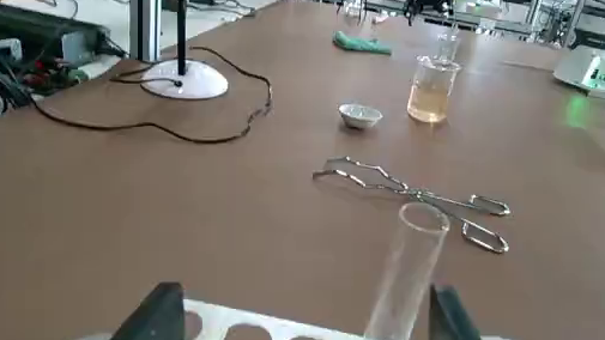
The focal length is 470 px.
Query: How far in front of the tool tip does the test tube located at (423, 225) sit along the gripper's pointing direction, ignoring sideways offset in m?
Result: 0.012 meters
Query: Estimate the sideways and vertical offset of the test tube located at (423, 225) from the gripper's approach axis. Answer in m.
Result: Right: 0.040 meters, up: 0.020 meters
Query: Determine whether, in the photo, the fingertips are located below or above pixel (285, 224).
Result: Below
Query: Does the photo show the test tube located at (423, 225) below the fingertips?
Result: No
